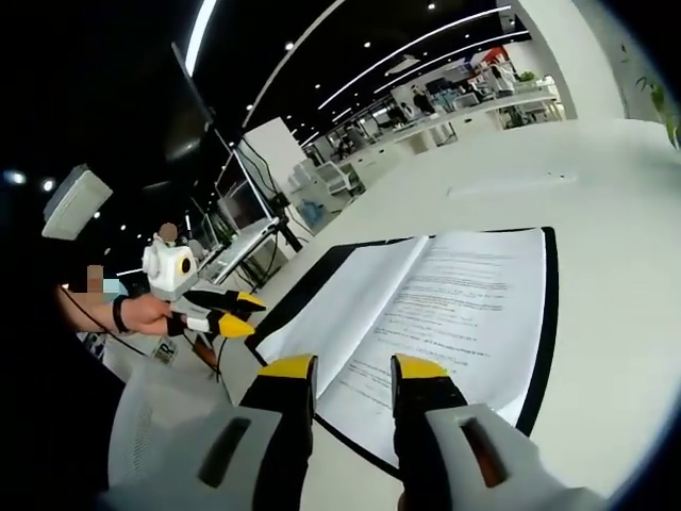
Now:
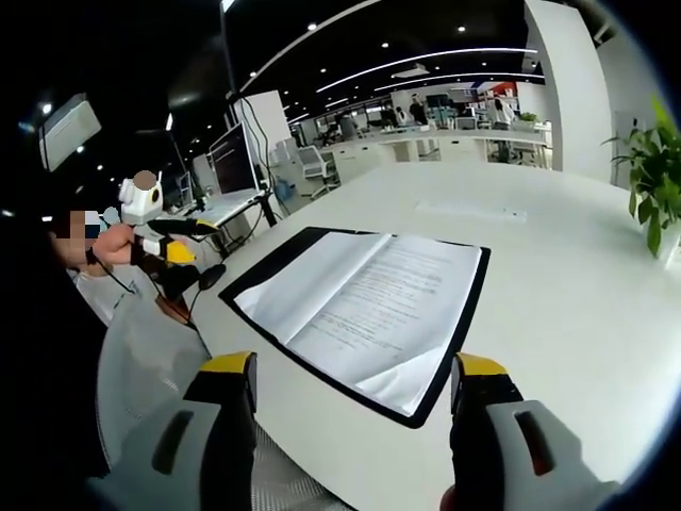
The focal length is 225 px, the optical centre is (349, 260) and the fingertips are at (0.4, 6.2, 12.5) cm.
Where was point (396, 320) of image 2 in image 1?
[453, 363]
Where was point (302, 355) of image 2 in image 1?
[333, 422]
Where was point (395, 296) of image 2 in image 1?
[447, 325]
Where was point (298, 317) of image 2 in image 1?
[326, 368]
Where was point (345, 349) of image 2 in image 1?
[384, 414]
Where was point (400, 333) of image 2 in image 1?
[462, 382]
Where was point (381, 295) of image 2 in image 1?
[428, 327]
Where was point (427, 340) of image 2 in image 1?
[503, 384]
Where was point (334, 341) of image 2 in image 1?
[370, 402]
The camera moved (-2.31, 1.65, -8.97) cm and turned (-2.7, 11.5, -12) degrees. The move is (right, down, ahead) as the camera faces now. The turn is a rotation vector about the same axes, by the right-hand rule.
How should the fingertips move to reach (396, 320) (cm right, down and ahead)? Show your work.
Same point in image 1: (453, 363)
Lens distortion: too large to triangulate
Depth: about 27.0 cm
Right of the camera: about 5.9 cm
Down from the camera: about 7.6 cm
From the fingertips = (right, down, depth) - fingertips = (5.9, 7.6, 27.0) - (0.4, 6.2, 12.5) = (5.5, 1.4, 14.5) cm
Would the fingertips close on that exact spot? no
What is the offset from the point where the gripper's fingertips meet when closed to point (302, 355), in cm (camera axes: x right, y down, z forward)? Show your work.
Same point in image 1: (333, 422)
Lens distortion: too large to triangulate
Depth: about 26.2 cm
Right of the camera: about -5.9 cm
Down from the camera: about 11.9 cm
From the fingertips = (right, down, depth) - fingertips = (-5.9, 11.9, 26.2) - (0.4, 6.2, 12.5) = (-6.3, 5.7, 13.7) cm
Would the fingertips close on that exact spot? no
